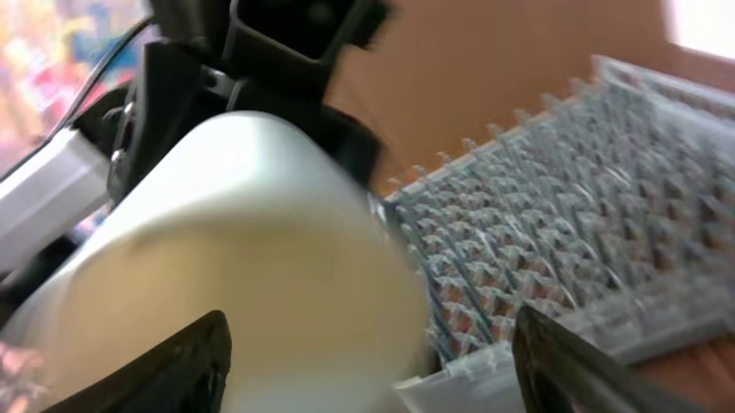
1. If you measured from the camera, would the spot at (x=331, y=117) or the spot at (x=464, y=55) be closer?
The spot at (x=331, y=117)
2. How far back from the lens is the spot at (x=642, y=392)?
5.5 cm
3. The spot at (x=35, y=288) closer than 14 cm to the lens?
No
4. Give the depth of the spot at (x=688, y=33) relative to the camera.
69.9 cm
